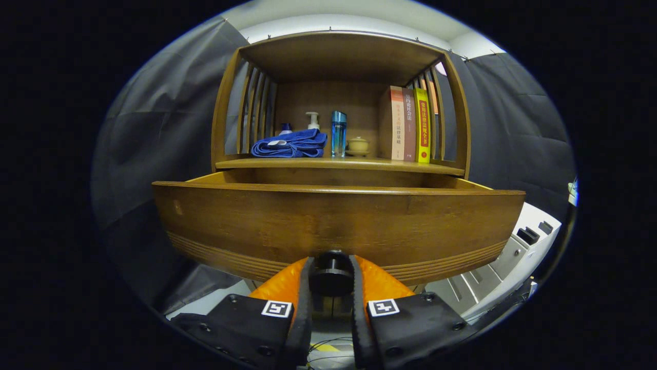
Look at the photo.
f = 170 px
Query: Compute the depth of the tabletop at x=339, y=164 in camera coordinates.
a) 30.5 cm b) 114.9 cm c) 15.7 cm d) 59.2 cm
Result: a
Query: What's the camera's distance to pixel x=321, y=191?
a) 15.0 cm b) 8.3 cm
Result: a
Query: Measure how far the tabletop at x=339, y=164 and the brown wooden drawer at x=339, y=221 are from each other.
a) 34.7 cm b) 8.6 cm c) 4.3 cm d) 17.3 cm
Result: d
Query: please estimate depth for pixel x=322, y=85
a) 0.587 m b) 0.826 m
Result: a
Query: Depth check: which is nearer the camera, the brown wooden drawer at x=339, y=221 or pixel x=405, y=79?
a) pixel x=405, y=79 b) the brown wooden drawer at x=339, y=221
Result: b
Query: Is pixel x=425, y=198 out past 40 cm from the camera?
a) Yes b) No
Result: b
